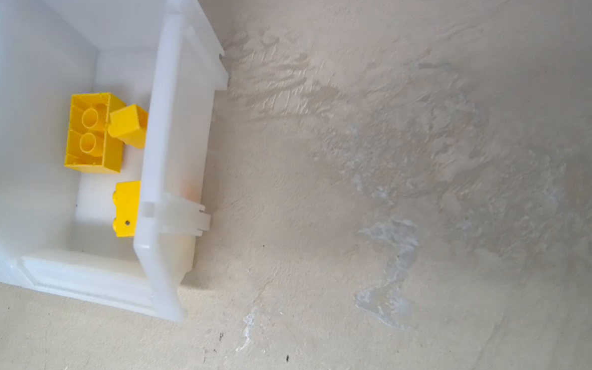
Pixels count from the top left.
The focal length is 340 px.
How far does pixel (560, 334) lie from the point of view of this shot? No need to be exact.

approx. 8 inches

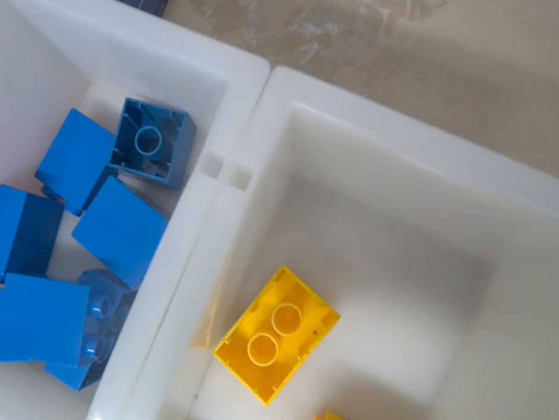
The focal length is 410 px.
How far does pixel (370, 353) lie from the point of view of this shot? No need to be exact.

approx. 8 inches

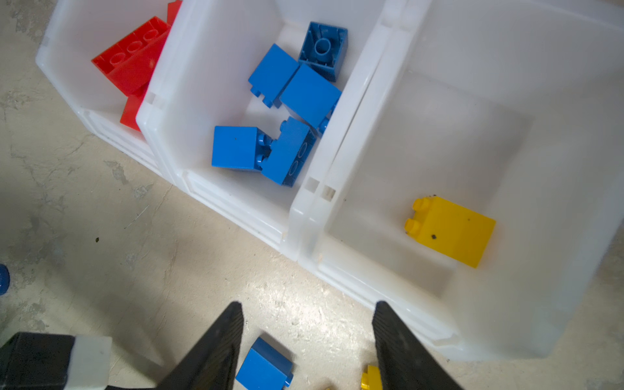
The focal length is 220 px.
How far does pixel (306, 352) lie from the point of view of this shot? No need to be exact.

approx. 8 inches

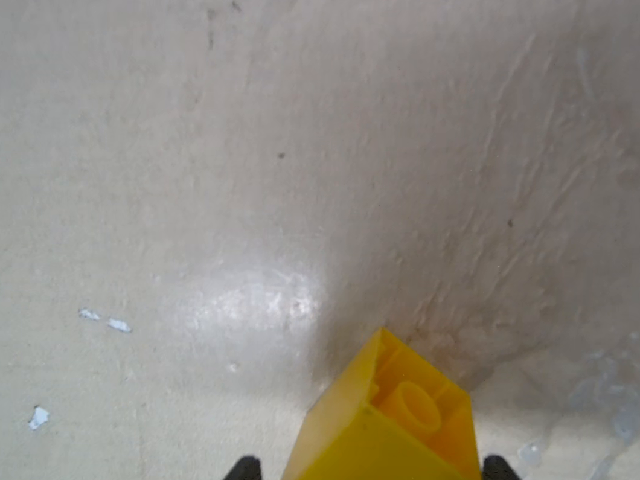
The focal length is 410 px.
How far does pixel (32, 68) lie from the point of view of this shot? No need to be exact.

approx. 5 inches

